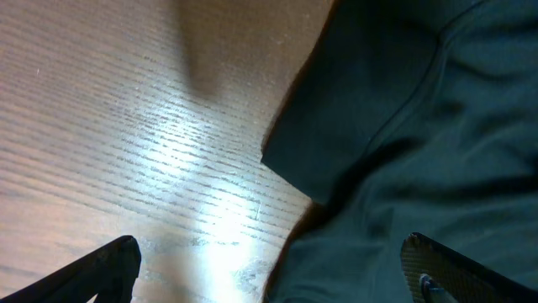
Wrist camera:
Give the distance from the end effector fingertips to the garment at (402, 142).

5.4 inches

